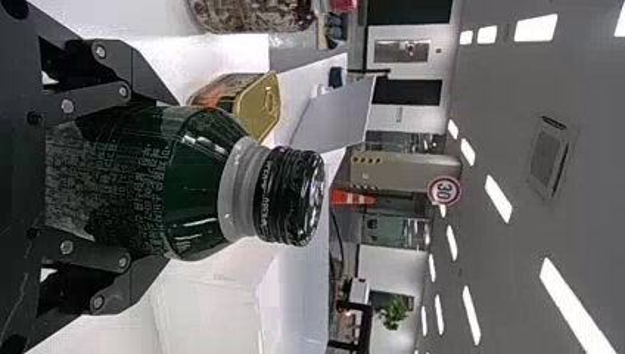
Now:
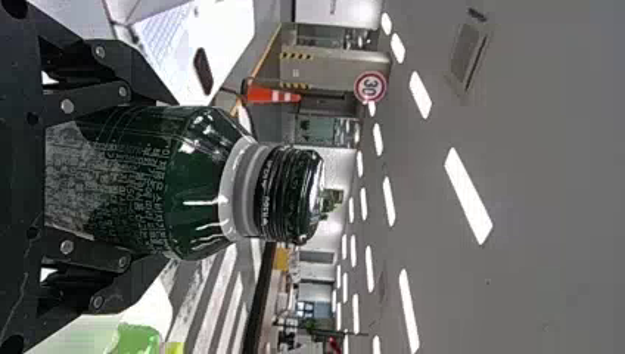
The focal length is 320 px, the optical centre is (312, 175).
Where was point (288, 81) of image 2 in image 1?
[357, 183]
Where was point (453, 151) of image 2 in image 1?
[548, 262]
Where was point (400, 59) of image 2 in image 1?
[471, 162]
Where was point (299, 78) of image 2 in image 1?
[369, 180]
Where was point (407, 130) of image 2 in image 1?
[486, 234]
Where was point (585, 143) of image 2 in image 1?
out of view
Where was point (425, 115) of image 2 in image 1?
[506, 220]
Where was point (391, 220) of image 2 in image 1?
[476, 337]
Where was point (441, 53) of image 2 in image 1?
[517, 158]
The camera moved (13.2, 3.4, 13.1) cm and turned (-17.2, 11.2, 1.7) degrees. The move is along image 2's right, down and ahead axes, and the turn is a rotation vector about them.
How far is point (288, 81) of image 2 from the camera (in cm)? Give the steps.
In image 1: (357, 183)
Lens distortion: small
Without the rotation = (357, 183) rotated by (17.2, -11.2, -1.7) degrees = (293, 84)
Shift in x = 293 − 288 = 5 px, too small to triangulate
Depth ≈ 805.8 cm
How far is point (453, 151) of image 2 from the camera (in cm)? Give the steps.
In image 1: (548, 262)
Lens distortion: small
Without the rotation = (548, 262) rotated by (17.2, -11.2, -1.7) degrees = (458, 154)
Shift in x = 458 − 453 = 5 px, too small to triangulate
Depth ≈ 393.5 cm
